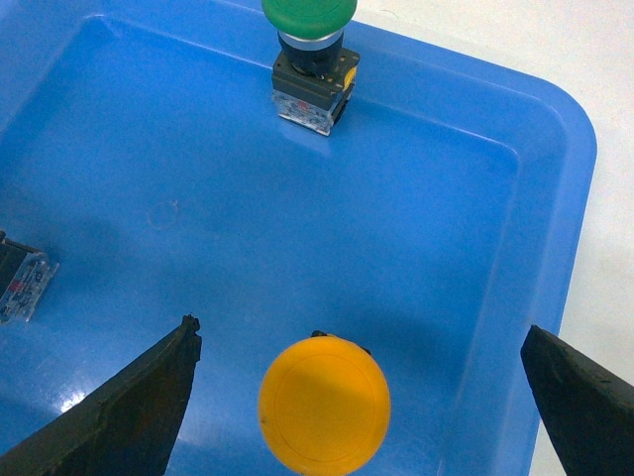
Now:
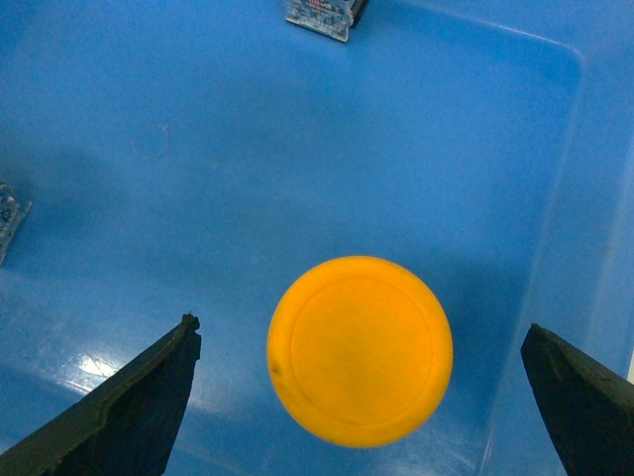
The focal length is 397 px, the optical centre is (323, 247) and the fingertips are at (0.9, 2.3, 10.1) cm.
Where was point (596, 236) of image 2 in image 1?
[521, 307]
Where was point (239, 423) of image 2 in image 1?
[229, 460]
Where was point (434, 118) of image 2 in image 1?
[397, 202]
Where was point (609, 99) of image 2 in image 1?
[537, 191]
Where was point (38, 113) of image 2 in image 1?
[68, 187]
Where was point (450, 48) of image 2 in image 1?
[413, 143]
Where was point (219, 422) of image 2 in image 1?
[213, 459]
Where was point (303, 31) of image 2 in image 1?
[293, 125]
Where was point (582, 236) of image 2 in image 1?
[512, 305]
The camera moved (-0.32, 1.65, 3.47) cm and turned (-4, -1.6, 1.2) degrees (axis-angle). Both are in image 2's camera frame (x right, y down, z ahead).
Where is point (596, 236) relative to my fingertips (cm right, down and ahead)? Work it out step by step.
Same point in image 1: (521, 307)
Lens distortion: small
Corrected for the turn = (521, 307) rotated by (4, 1.6, -1.2) degrees = (534, 275)
Parallax in x = 534 − 596 = -62 px
Pixels from centre = 534 − 323 = 211 px
Depth = (focal length × move right − pixels from centre × move ahead) ÷ parallax = (397 × (-0.32) − 211 × 3.47) ÷ (-62) = (-127.04 − 732.17) ÷ (-62) = -859.21 ÷ (-62) = 13.9 cm
Right of the camera = (x − centre x) × depth ÷ focal length = (596 − 323) × 13.9 ÷ 397 = 9.6 cm
Down from the camera = (y − centre y) × depth ÷ focal length = (236 − 247) × 13.9 ÷ 397 = -0.4 cm
Offset = (right, down, depth) − fingertips = (9.6, -0.4, 13.9) − (0.9, 2.3, 10.1) = (8.7, -2.7, 3.8) cm
Between the fingers? no
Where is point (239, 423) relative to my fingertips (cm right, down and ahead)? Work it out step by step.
Same point in image 1: (229, 460)
Lens distortion: small
Corrected for the turn = (229, 460) rotated by (4, 1.6, -1.2) degrees = (248, 426)
Parallax in x = 248 − 239 = 9 px, too small to triangulate
Estimated depth ≈ 14.5 cm
Right of the camera = (x − centre x) × depth ÷ focal length = (239 − 323) × 14.5 ÷ 397 = -3.1 cm
Down from the camera = (y − centre y) × depth ÷ focal length = (423 − 247) × 14.5 ÷ 397 = 6.4 cm
Offset = (right, down, depth) − fingertips = (-3.1, 6.4, 14.5) − (0.9, 2.3, 10.1) = (-4.0, 4.1, 4.4) cm
Between the fingers? no
